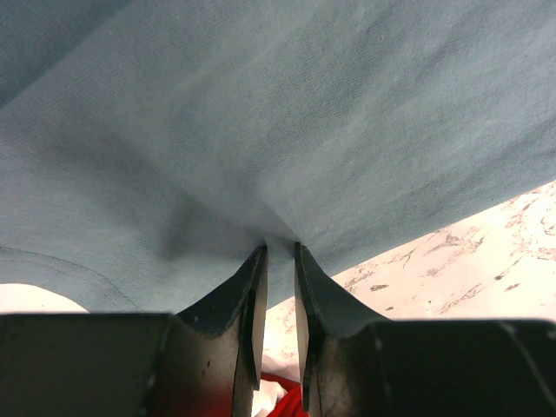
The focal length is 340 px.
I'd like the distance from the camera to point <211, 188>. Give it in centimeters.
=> 12.1
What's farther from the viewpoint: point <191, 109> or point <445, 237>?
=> point <445, 237>
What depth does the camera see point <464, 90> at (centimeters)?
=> 10.8
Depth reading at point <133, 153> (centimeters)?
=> 10.5
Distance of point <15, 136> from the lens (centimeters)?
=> 9.4
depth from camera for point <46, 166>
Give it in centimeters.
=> 10.3
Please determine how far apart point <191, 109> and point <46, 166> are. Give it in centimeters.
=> 4.9
